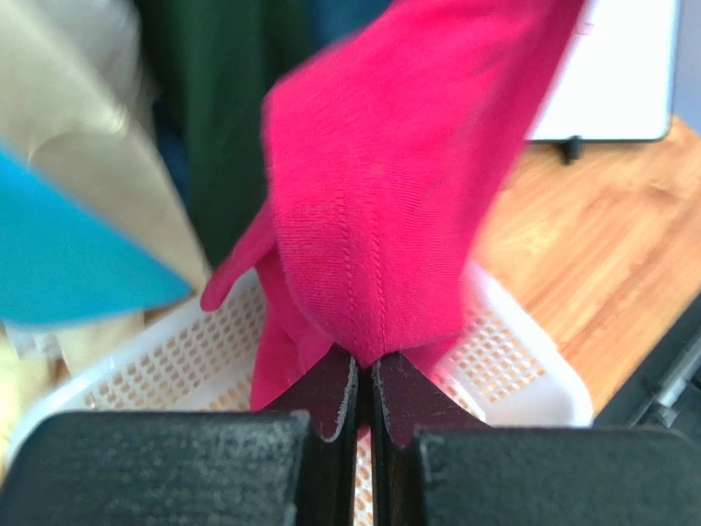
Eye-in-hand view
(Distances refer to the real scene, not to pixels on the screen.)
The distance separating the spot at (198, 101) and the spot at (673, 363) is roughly 56.2 centimeters.
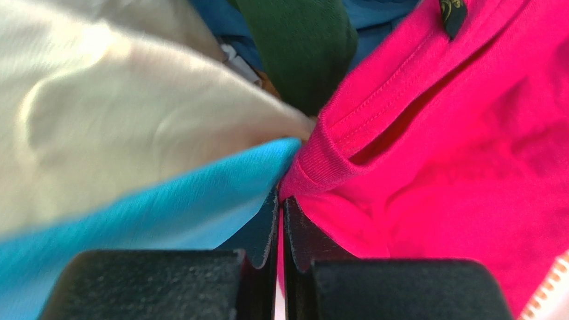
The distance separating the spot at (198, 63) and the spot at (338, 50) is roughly 10.4 centimeters.
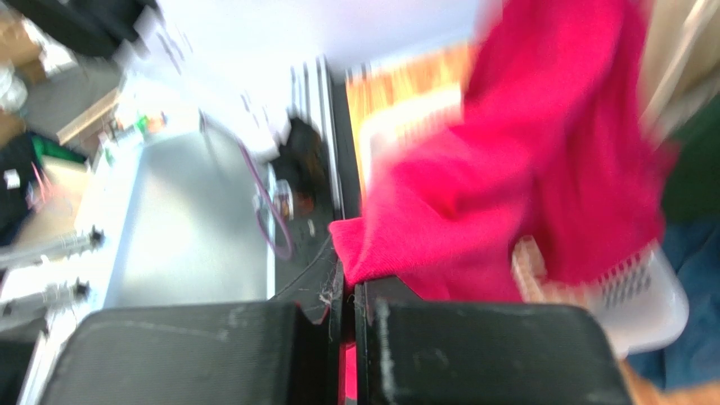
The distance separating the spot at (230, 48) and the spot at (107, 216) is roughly 43.8 centimeters.
